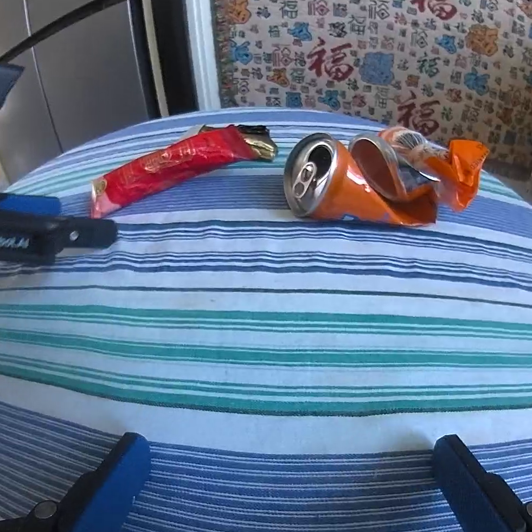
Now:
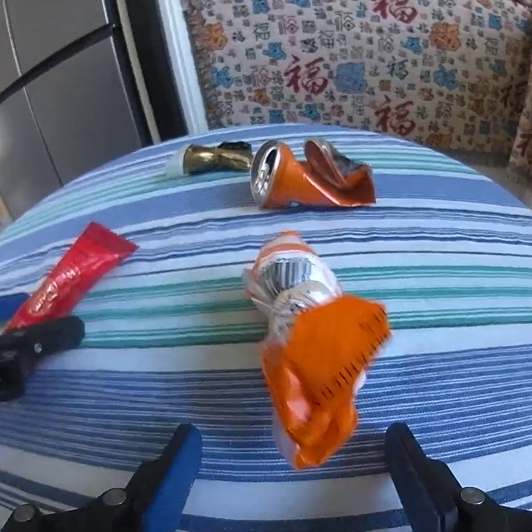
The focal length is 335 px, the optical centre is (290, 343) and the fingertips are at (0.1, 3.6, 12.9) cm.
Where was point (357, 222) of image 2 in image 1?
[395, 248]
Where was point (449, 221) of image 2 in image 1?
[497, 259]
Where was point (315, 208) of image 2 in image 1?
[365, 225]
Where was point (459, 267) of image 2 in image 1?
[508, 325]
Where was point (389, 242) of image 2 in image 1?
[433, 281]
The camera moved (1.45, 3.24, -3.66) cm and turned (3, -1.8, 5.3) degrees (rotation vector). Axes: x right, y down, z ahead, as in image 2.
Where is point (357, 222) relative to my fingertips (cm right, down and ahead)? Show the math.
In image 1: (395, 248)
Lens distortion: small
Corrected for the turn = (395, 248) rotated by (-3, 1.8, -5.3) degrees = (397, 256)
Parallax in x = 397 - 357 = 40 px
Pixels from centre = 397 - 290 = 107 px
Depth = (focal length · move right - pixels from centre · move ahead) / parallax = (335 · 1.45 - 107 · (-3.66)) / 40 = (485.75 - (-391.62)) / 40 = 877.37 / 40 = 21.9 cm
Right of the camera ≈ 4.6 cm
Down from the camera ≈ -8.4 cm
Offset = (right, down, depth) - fingertips = (4.6, -8.4, 21.9) - (0.1, 3.6, 12.9) = (4.5, -12.0, 9.0) cm
If I closed now, would that point be between the fingertips? no
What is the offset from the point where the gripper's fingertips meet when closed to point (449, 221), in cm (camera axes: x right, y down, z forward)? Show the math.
In image 1: (497, 259)
Lens distortion: too large to triangulate
Depth by eye ≈ 20.6 cm
Right of the camera ≈ 11.3 cm
Down from the camera ≈ -8.7 cm
Offset = (right, down, depth) - fingertips = (11.3, -8.7, 20.6) - (0.1, 3.6, 12.9) = (11.2, -12.3, 7.7) cm
If I closed now, would that point be between the fingertips? no
